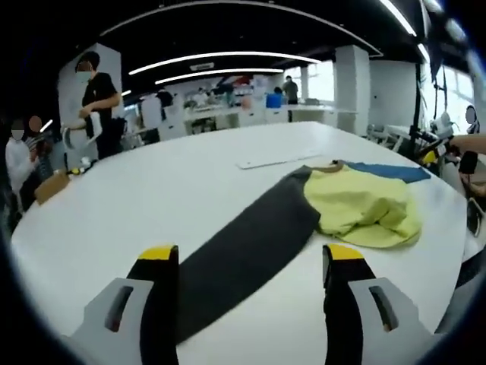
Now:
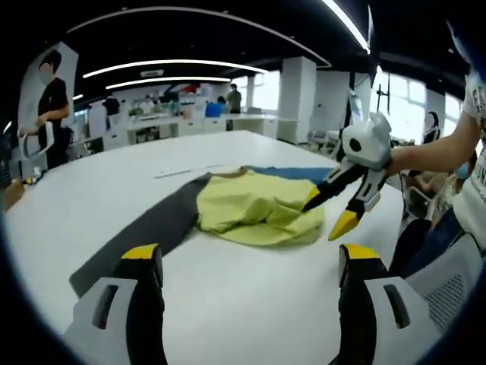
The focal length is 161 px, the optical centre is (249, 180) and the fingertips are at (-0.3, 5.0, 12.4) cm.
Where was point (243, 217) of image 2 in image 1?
[362, 217]
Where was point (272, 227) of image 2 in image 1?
[384, 229]
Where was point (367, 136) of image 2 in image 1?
out of view
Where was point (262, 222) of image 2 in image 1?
[376, 223]
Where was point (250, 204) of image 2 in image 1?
[371, 204]
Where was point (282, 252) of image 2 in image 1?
[394, 254]
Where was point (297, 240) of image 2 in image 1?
[405, 242]
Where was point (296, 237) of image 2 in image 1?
[407, 239]
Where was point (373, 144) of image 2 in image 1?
out of view
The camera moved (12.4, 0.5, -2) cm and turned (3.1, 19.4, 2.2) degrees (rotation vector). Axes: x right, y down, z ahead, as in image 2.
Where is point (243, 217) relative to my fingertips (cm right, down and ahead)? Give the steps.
In image 1: (362, 217)
Lens distortion: too large to triangulate
Estimated depth ~ 28.6 cm
Right of the camera ~ -1.2 cm
Down from the camera ~ 6.7 cm
Offset = (right, down, depth) - fingertips = (-1.2, 6.7, 28.6) - (-0.3, 5.0, 12.4) = (-0.9, 1.7, 16.2) cm
If I closed now, would that point be between the fingertips? no
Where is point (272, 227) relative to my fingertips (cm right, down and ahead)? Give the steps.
In image 1: (384, 229)
Lens distortion: too large to triangulate
Estimated depth ~ 28.1 cm
Right of the camera ~ 4.0 cm
Down from the camera ~ 8.6 cm
Offset = (right, down, depth) - fingertips = (4.0, 8.6, 28.1) - (-0.3, 5.0, 12.4) = (4.3, 3.6, 15.7) cm
If I closed now, would that point be between the fingertips? no
